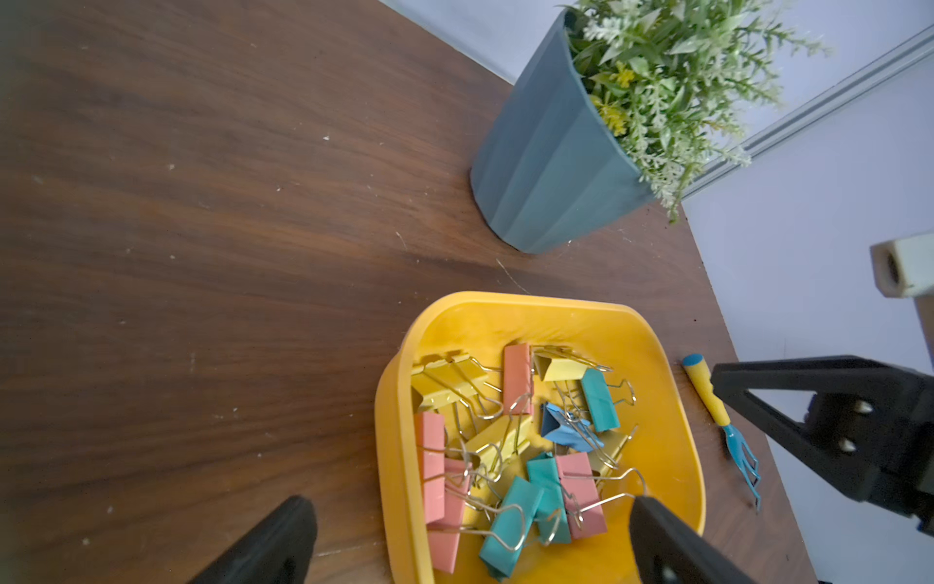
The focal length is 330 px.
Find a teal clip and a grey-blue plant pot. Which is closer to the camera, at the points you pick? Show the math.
Teal clip: pixel (511, 524), depth ≈ 19.9 cm
Grey-blue plant pot: pixel (556, 183), depth ≈ 22.9 cm
Compare the depths: 19.9 < 22.9
Answer: teal clip
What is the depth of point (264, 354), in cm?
16.8
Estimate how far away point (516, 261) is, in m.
0.307
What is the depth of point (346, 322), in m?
0.197
